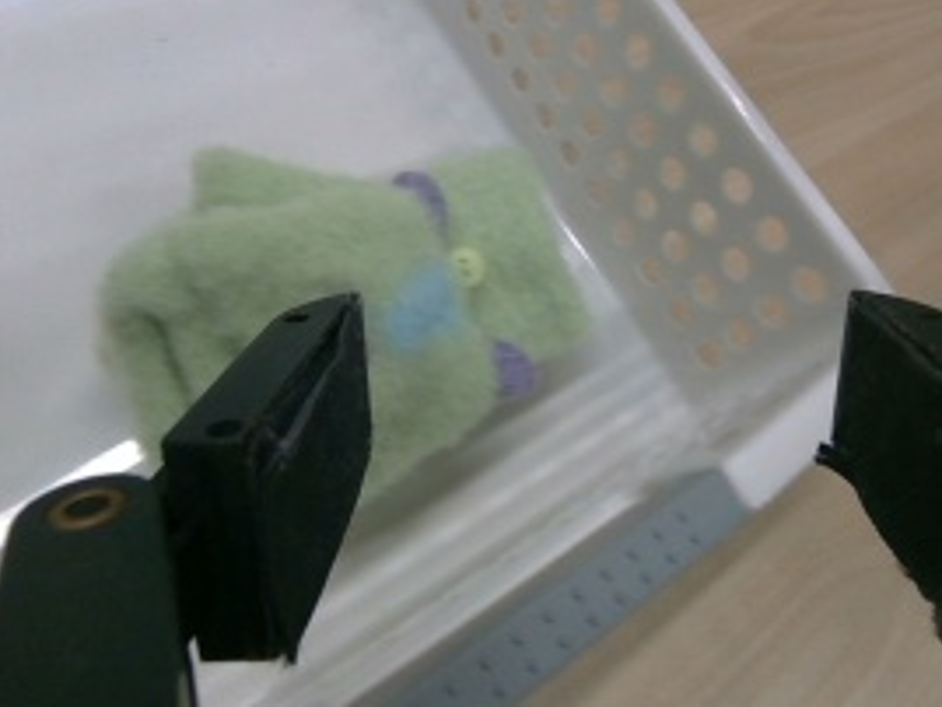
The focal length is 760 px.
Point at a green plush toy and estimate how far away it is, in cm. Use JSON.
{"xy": [435, 243], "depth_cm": 17.7}
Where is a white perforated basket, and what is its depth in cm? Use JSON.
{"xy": [75, 22], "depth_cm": 22.7}
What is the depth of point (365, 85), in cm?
25.1
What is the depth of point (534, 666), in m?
0.117
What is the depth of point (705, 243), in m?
0.211
